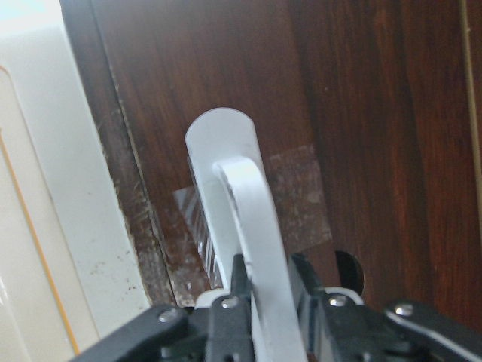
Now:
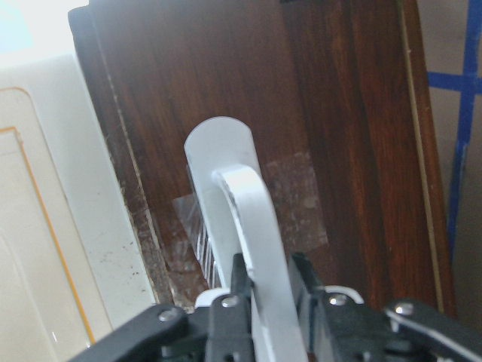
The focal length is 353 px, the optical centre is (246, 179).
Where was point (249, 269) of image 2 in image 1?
moved
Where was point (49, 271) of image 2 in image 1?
[30, 283]
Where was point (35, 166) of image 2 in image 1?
[14, 158]
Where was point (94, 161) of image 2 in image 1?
[84, 155]
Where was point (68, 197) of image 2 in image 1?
[53, 196]
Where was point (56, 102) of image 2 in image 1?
[40, 83]
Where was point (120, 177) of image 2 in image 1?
[114, 174]
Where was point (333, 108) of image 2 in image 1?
[373, 97]
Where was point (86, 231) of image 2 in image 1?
[74, 237]
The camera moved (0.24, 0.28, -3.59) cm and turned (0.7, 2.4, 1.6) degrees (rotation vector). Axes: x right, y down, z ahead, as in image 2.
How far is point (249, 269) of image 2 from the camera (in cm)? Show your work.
In image 1: it moved, so can't triangulate
Depth by eye: about 13.5 cm
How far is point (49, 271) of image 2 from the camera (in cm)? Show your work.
In image 1: (30, 283)
Lens distortion: small
With the camera's turn undone = (30, 283) rotated by (-0.7, -2.4, -1.6) degrees = (11, 297)
Parallax in x = 11 - 49 = -38 px
Pixels from centre = 11 - 246 = -235 px
Depth = (focal length * move right - pixels from centre * move ahead) / parallax = (353 * 0.24 - (-235) * (-3.59)) / (-38) = (84.72 - 843.65) / (-38) = -758.93 / (-38) = 20.0 cm
